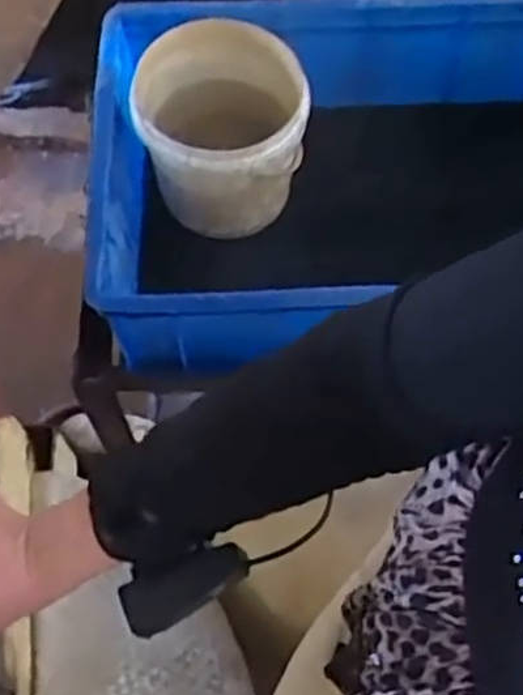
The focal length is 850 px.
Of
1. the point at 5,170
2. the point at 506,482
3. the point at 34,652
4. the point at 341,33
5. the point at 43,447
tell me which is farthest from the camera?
the point at 5,170

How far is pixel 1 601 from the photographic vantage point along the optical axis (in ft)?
1.590

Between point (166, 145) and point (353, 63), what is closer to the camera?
point (166, 145)

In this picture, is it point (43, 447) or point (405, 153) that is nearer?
point (43, 447)

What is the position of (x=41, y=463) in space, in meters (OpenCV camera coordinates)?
(-0.173, 0.091, 0.670)

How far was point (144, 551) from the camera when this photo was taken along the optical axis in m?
0.460

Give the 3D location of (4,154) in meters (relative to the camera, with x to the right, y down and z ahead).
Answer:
(-0.516, -0.387, 1.750)

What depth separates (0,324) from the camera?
1636 millimetres

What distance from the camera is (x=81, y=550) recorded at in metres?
0.492

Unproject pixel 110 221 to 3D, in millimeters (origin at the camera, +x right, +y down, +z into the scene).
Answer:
(-133, -111, 762)

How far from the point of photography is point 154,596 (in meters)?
0.461

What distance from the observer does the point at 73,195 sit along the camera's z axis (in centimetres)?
162.3

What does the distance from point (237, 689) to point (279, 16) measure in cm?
62.4

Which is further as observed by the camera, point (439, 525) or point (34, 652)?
point (34, 652)

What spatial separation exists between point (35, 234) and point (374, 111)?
2.883 ft

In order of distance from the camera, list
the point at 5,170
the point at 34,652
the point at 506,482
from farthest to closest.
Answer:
1. the point at 5,170
2. the point at 34,652
3. the point at 506,482

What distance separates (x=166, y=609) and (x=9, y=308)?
1271mm

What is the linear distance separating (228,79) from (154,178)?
130 mm

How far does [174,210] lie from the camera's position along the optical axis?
0.875 meters

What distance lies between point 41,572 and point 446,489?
10.22 inches

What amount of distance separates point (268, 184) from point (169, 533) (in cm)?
43.8

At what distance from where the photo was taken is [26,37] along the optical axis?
146.0 centimetres

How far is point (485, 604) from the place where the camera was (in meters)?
0.309
